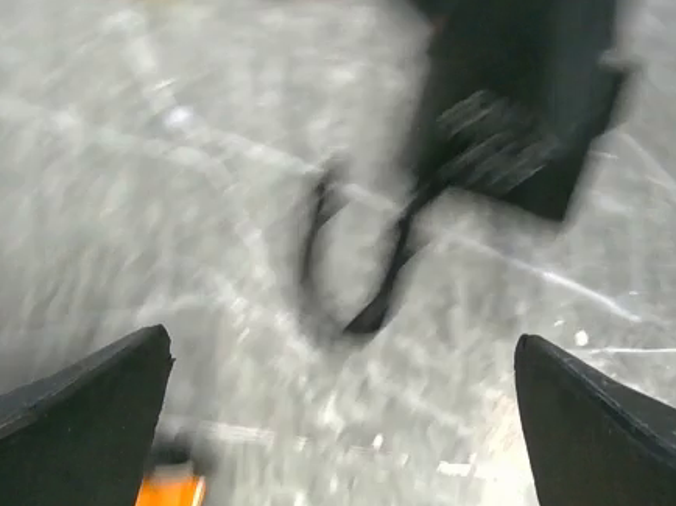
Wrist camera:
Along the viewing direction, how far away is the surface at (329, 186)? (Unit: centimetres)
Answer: 41.8 cm
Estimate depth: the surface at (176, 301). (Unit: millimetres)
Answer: 463 mm
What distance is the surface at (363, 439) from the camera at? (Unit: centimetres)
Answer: 39.2 cm
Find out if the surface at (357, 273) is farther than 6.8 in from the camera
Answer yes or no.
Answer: Yes
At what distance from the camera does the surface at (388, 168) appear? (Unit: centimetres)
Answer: 40.1 cm
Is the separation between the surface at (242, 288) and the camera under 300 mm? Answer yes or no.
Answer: No
